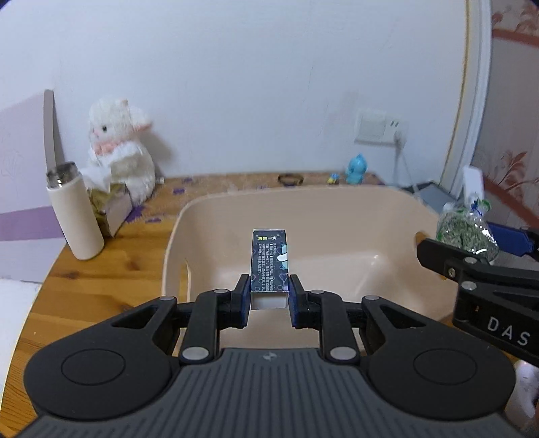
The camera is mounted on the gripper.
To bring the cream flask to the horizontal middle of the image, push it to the right.
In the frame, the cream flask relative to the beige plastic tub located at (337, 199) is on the left.
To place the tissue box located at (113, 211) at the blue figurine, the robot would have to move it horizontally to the right in the image.
